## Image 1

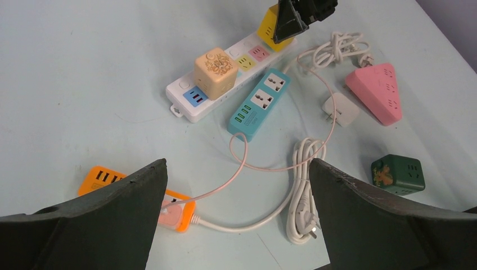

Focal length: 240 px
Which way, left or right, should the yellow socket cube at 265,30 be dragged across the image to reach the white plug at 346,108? Right
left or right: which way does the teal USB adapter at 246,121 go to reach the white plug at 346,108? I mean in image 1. Right
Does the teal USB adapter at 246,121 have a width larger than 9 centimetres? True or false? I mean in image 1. False
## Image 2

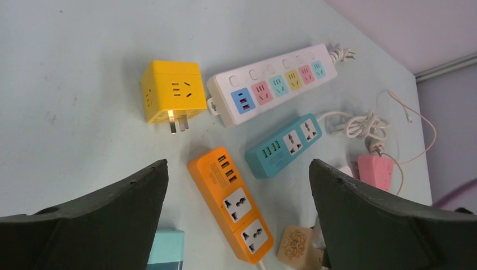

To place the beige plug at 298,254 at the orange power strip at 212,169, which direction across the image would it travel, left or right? Left
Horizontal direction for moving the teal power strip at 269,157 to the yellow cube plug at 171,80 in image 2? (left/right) Left
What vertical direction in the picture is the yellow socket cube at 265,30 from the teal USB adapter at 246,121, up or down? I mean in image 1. Up
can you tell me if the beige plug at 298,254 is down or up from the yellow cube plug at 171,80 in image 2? Down
